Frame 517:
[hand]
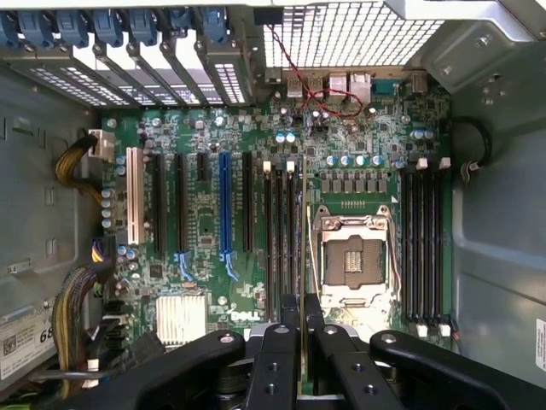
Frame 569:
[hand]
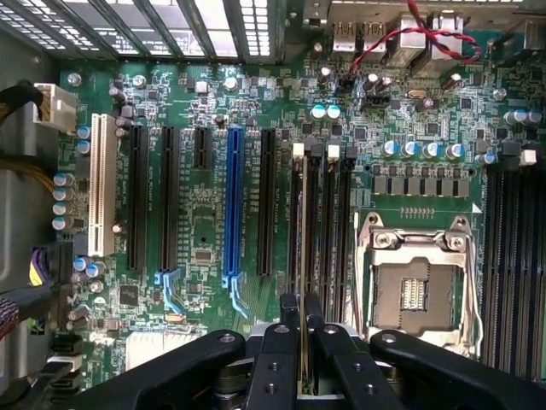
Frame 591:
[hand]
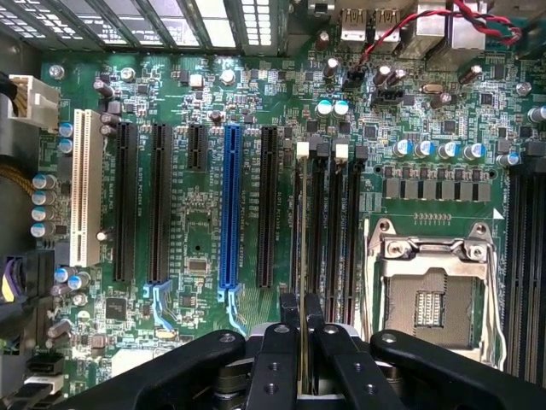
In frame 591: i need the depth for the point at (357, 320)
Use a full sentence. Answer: In camera coordinates, the point at (357, 320) has a depth of 0.192m.
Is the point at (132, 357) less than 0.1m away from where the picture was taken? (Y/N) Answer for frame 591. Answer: N
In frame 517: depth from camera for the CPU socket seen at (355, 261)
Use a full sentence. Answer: The camera's distance to the CPU socket seen at (355, 261) comes out to 0.306m.
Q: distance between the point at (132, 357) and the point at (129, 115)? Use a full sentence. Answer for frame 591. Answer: The estimated distance from the point at (129, 115) to the point at (132, 357) is 0.140m.
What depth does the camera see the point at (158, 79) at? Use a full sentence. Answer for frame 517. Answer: Measured from the camera, the point at (158, 79) is 0.241m away.
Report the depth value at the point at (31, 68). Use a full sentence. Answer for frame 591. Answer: Relative to the camera, the point at (31, 68) sits at a depth of 0.191m.
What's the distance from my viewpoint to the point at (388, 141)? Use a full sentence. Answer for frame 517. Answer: Seen from the camera, the point at (388, 141) lies at a depth of 0.306m.
